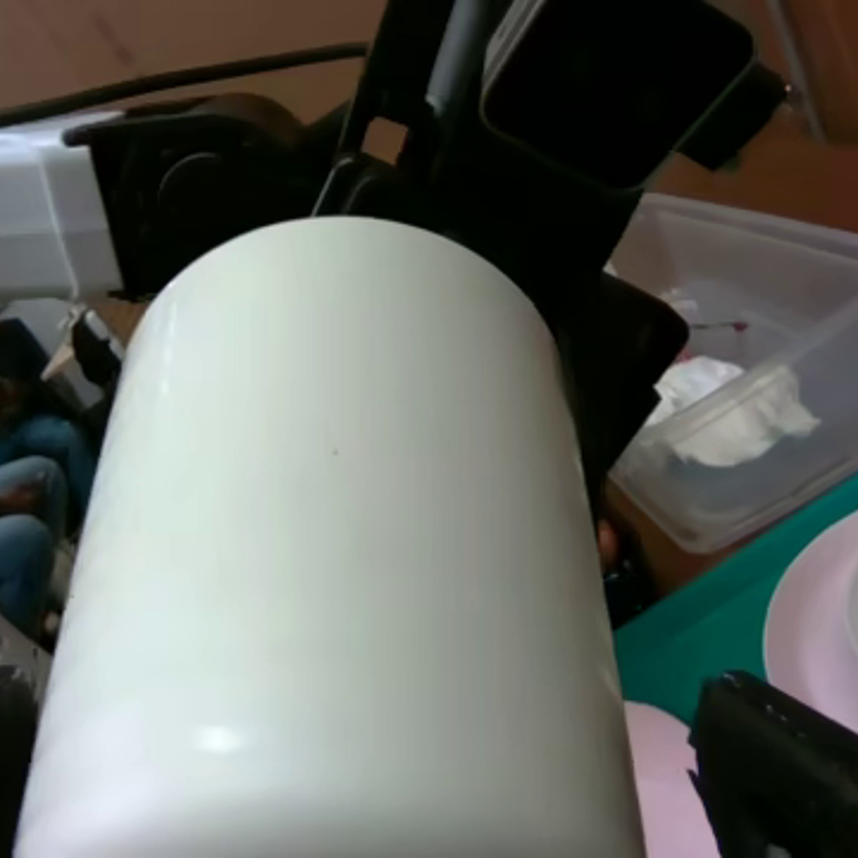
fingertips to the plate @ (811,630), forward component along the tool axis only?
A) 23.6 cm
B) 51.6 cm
A)
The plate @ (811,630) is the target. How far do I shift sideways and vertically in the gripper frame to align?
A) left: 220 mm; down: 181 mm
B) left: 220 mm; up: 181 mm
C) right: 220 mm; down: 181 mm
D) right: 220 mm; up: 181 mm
C)
